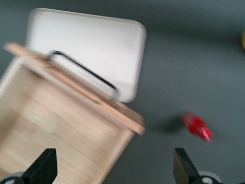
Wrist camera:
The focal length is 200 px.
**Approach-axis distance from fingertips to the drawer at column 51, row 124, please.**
0.263 m

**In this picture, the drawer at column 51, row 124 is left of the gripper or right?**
left

